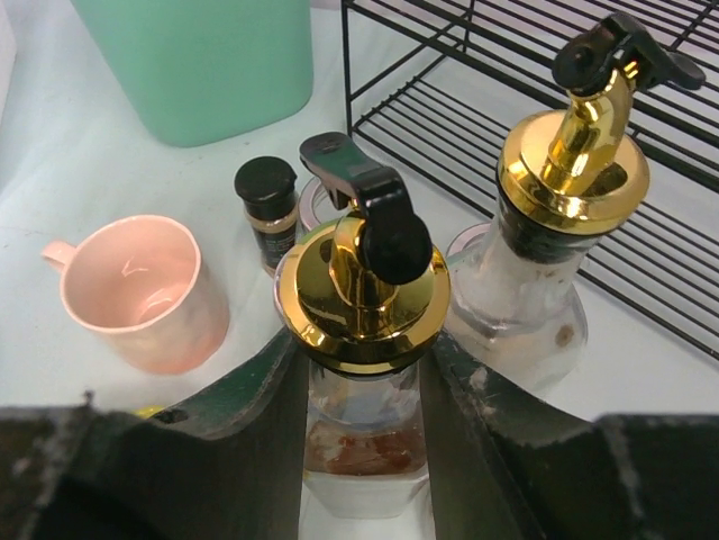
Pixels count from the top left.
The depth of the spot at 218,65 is 0.411 metres.
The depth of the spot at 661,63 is 0.090 metres.
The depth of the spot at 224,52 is 0.403 metres.
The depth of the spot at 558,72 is 0.089 metres.
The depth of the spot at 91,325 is 0.284 metres.
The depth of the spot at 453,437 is 0.086 metres.
